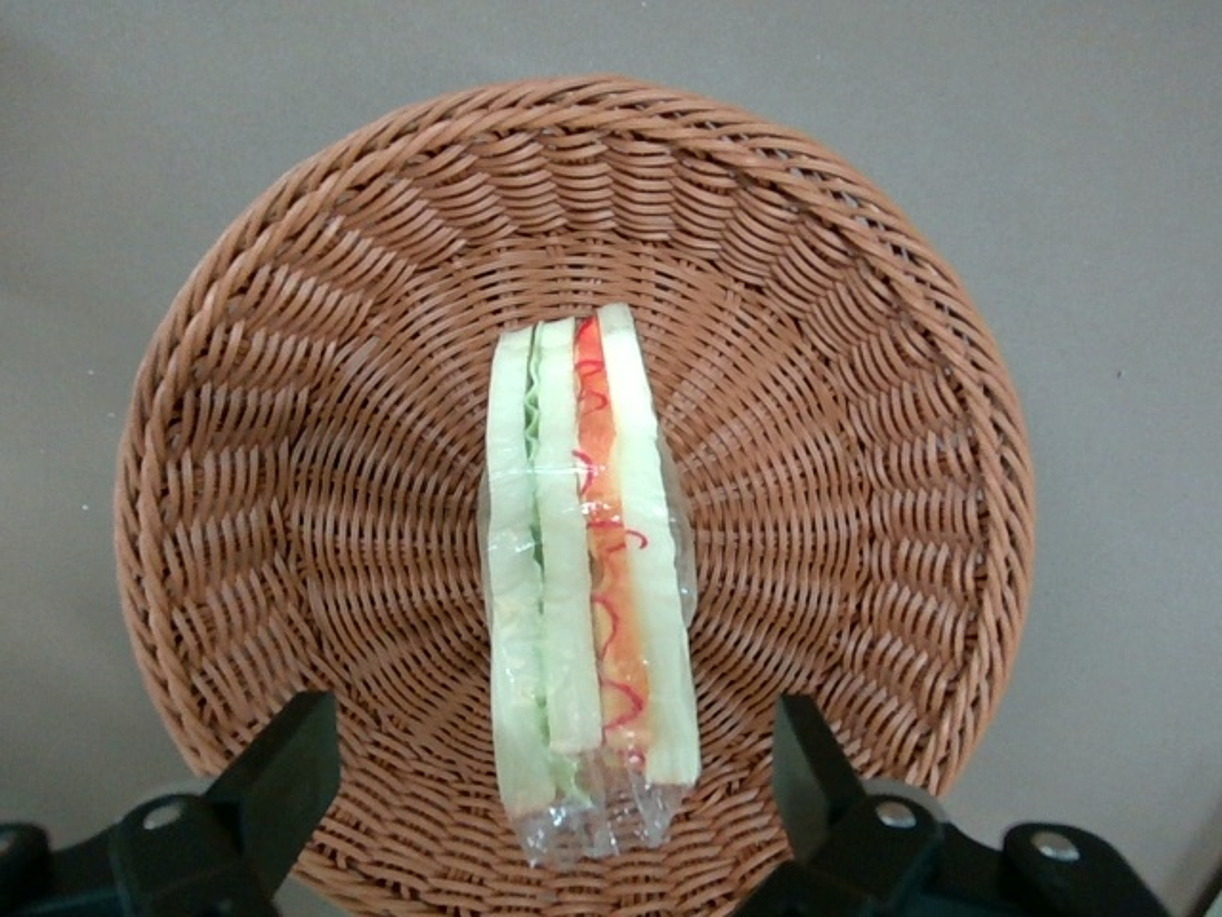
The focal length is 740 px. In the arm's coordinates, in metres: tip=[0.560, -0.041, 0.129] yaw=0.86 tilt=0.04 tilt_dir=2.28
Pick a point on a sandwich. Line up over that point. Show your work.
Sandwich: at (581, 574)
Going straight down, the gripper lands at: (562, 696)
Offset right in the image ≈ 0.003 m
Offset up in the image ≈ 0.022 m
Image right, in the arm's axes = (cos(yaw), sin(yaw)) = (cos(0.86), sin(0.86)) = (0.652, 0.758)
Image up, in the arm's axes = (-sin(yaw), cos(yaw)) = (-0.758, 0.652)
Move = offset right × image right + offset up × image up = 0.003 × (0.652, 0.758) + 0.022 × (-0.758, 0.652) = (-0.015, 0.017) m
New position = tip + move = (0.560, -0.041) + (-0.015, 0.017) = (0.545, -0.024) m
Distance to move = √((-0.015)² + 0.017²) = 0.023 m
Already lined up (within 0.02 m)? 0.023 ≥ 0.02, so no
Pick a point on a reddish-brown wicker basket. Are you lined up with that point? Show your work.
Reddish-brown wicker basket: at (249, 478)
Going straight down, the gripper lands at: (562, 696)
Offset right in the image ≈ -0.116 m
Offset up in the image ≈ 0.037 m
Image right, in the arm's axes = (cos(yaw), sin(yaw)) = (cos(0.86), sin(0.86)) = (0.652, 0.758)
Image up, in the arm's axes = (-sin(yaw), cos(yaw)) = (-0.758, 0.652)
Move = offset right × image right + offset up × image up = -0.116 × (0.652, 0.758) + 0.037 × (-0.758, 0.652) = (-0.104, -0.064) m
New position = tip + move = (0.560, -0.041) + (-0.104, -0.064) = (0.456, -0.105) m
Distance to move = √((-0.104)² + (-0.064)²) = 0.122 m
Lined up (within 0.02 m)? 0.122 ≥ 0.02, so no
